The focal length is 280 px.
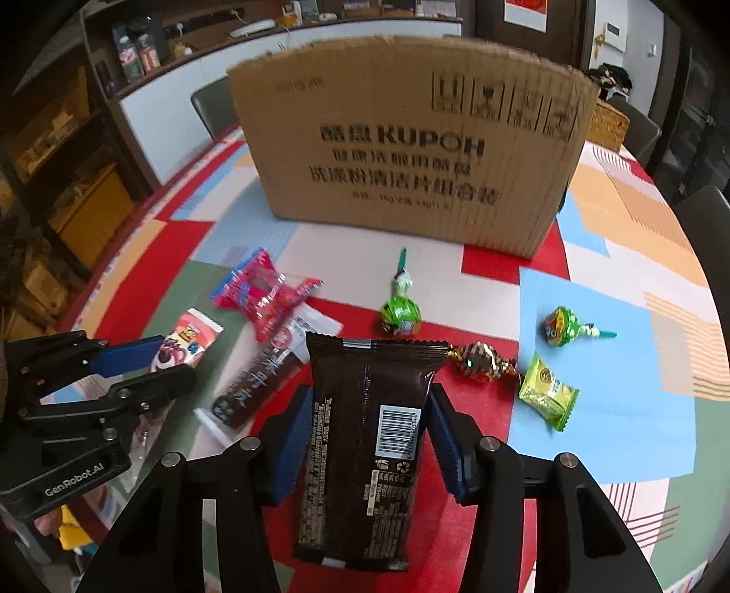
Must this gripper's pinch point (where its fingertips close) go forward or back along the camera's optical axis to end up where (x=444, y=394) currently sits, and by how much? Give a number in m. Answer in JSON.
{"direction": "back", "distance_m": 0.024}

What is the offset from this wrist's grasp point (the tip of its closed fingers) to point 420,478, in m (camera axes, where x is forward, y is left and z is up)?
(0.002, -0.026, -0.052)

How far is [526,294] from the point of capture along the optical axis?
0.184 metres

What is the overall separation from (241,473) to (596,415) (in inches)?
7.89

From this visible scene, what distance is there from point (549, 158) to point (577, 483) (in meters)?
0.161

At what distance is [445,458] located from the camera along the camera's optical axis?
80 mm

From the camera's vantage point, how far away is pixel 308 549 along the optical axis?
0.085m

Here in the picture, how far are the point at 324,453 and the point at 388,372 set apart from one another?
0.043 m

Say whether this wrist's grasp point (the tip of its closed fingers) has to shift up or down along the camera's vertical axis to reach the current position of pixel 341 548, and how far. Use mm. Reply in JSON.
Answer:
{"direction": "down", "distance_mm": 60}

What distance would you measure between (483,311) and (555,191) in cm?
9.6

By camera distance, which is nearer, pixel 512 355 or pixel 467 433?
pixel 467 433

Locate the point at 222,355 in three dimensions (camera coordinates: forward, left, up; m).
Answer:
(0.180, 0.105, -0.029)

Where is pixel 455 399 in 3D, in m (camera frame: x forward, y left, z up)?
(0.153, -0.050, -0.049)

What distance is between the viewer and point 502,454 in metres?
0.068

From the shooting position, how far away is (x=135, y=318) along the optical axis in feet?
0.674

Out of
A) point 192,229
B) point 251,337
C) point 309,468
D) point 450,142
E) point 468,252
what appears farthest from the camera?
point 192,229

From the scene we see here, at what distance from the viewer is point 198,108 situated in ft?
1.748

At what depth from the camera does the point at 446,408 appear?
96 mm

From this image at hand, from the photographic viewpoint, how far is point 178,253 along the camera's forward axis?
24.4 centimetres

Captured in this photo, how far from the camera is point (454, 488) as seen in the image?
0.067 metres

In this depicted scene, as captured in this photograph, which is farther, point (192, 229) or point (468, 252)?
point (192, 229)

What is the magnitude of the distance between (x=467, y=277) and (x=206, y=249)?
240mm

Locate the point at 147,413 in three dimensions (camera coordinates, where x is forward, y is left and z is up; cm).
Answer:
(11.1, 12.1, -5.4)

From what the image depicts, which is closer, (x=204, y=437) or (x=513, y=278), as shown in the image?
(x=204, y=437)

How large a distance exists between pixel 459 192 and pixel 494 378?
0.119 meters

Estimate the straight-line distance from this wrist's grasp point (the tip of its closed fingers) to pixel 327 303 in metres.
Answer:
0.084

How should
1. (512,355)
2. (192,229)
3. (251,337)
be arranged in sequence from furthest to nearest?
(192,229) → (251,337) → (512,355)
